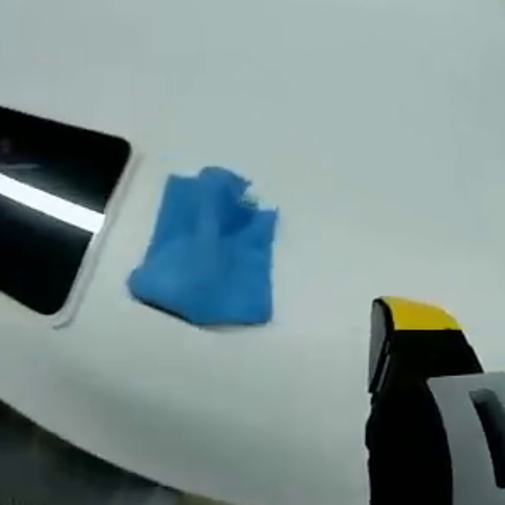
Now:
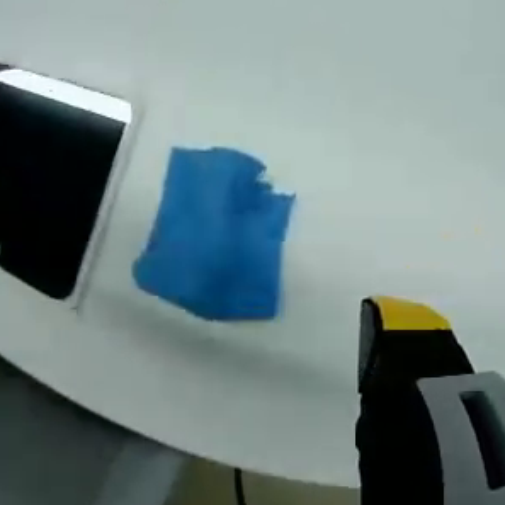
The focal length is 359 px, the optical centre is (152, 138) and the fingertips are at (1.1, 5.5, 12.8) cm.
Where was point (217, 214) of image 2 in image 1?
[209, 225]
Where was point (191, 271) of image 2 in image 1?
[185, 279]
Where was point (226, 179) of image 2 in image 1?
[217, 194]
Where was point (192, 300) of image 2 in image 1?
[187, 307]
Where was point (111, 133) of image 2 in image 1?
[112, 172]
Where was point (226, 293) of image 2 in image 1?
[220, 300]
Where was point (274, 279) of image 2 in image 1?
[265, 286]
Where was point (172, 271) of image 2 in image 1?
[166, 280]
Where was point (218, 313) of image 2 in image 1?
[212, 319]
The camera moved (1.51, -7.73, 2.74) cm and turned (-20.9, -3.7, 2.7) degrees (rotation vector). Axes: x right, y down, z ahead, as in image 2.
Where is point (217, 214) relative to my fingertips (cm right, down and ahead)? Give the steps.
In image 1: (209, 225)
Lens distortion: small
Without the rotation = (209, 225) rotated by (20.9, 3.7, -2.7) degrees = (233, 89)
Disparity in y = 89 - 214 = -125 px
Pixels from centre = 89 - 138 = -49 px
Depth = (focal length * move down - pixels from centre * move ahead) / disparity = (359 * (-7.73) - (-49) * 2.74) / (-125) = (-2775.07 - (-134.26)) / (-125) = -2640.81 / (-125) = 21.1 cm
Right of the camera ≈ 4.0 cm
Down from the camera ≈ 4.6 cm
Offset = (right, down, depth) - fingertips = (4.0, 4.6, 21.1) - (1.1, 5.5, 12.8) = (2.9, -0.9, 8.3) cm
Between the fingers? no
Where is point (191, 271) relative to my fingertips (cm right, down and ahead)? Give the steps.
In image 1: (185, 279)
Lens distortion: small
Without the rotation = (185, 279) rotated by (20.9, 3.7, -2.7) degrees = (209, 140)
Disparity in y = 140 - 271 = -131 px
Pixels from centre = 140 - 138 = 2 px
Depth = (focal length * move down - pixels from centre * move ahead) / disparity = (359 * (-7.73) - 2 * 2.74) / (-131) = (-2775.07 - 5.48) / (-131) = -2780.55 / (-131) = 21.2 cm
Right of the camera ≈ 2.4 cm
Down from the camera ≈ 8.3 cm
Offset = (right, down, depth) - fingertips = (2.4, 8.3, 21.2) - (1.1, 5.5, 12.8) = (1.3, 2.8, 8.4) cm
Between the fingers? no
